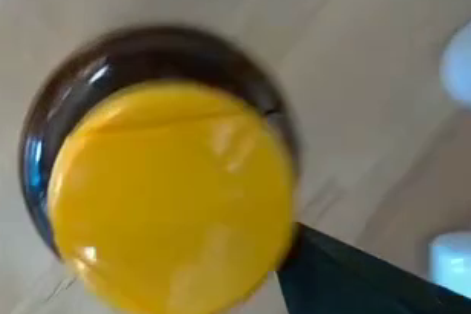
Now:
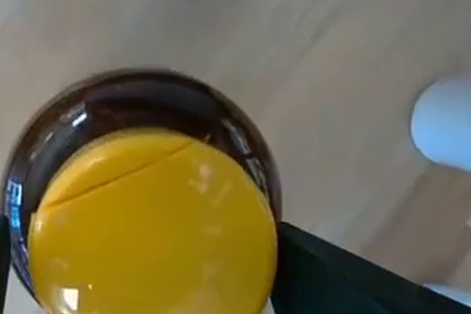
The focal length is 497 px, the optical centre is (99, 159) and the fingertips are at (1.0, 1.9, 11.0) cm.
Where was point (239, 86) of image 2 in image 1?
[259, 32]
